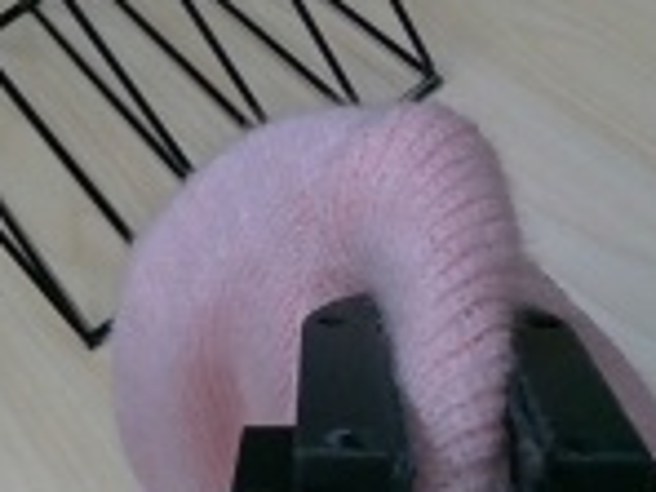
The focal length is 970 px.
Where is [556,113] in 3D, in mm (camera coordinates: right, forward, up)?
(81, 345, 47)

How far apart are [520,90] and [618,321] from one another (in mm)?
101

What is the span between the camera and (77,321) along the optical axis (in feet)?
1.122

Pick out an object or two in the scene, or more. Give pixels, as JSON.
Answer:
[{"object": "pink knit", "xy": [436, 281]}]

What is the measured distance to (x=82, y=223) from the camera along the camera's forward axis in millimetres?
371

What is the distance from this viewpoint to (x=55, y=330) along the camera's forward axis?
0.346 m

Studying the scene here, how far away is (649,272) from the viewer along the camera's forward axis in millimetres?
301

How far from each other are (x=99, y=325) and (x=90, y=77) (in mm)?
125

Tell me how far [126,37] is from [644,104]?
221 mm

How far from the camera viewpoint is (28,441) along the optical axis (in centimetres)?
32.3

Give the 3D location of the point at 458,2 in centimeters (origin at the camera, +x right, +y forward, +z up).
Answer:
(5.2, 38.7, 9.6)

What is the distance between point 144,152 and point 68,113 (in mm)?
47

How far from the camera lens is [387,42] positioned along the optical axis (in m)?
0.381

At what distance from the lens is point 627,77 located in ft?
1.136

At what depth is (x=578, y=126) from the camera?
0.339 m
